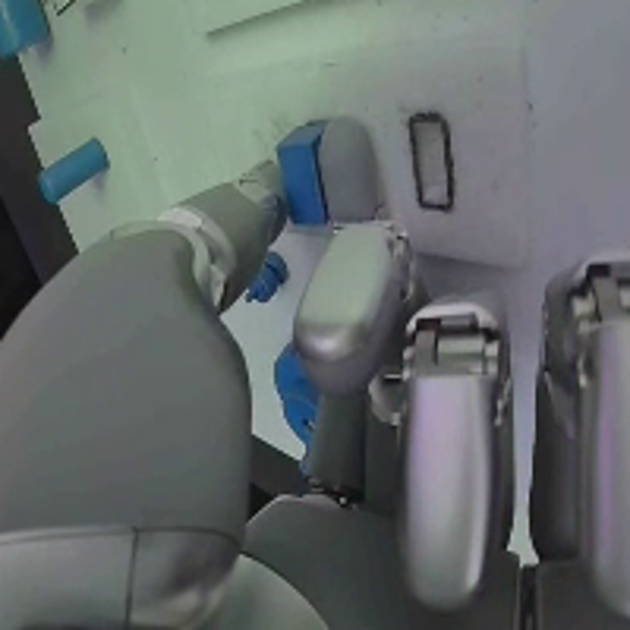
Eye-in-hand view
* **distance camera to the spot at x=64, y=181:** 0.202 metres
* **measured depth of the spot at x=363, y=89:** 0.116 metres
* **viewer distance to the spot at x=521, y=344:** 0.141 metres
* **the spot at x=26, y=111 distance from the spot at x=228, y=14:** 0.301 metres
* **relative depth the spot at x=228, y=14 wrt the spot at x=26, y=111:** -0.185 metres
